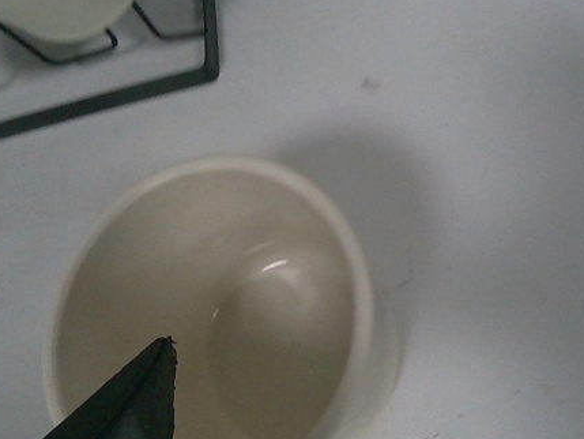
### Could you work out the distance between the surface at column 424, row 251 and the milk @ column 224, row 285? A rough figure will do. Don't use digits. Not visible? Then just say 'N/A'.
N/A

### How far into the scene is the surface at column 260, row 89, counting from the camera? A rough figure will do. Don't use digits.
Two hundred seventy-two millimetres

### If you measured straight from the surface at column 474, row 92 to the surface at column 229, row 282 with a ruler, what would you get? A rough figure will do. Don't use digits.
One hundred thirty-eight millimetres

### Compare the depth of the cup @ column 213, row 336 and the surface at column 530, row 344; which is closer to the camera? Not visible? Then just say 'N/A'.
The surface at column 530, row 344

